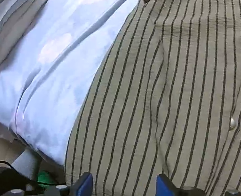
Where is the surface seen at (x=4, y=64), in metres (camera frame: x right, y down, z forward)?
(-0.221, -0.070, 0.351)

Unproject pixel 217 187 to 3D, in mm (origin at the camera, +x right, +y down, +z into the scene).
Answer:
(84, 74, 153)

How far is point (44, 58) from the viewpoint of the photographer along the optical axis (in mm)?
297

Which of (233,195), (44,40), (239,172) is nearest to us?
(233,195)

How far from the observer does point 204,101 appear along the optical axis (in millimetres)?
183

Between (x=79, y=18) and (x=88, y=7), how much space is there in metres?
0.03

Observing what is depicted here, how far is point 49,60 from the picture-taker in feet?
0.96

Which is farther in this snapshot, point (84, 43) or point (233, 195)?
point (84, 43)

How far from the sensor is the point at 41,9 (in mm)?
376

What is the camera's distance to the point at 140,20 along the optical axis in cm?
25.3

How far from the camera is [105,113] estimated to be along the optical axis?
0.22m

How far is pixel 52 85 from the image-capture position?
272 mm

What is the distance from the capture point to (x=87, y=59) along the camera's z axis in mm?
262

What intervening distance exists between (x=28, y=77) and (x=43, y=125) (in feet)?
0.30

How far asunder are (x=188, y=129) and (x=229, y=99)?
4.9 cm

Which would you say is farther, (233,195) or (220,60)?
(220,60)

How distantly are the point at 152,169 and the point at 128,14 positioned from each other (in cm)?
20.5
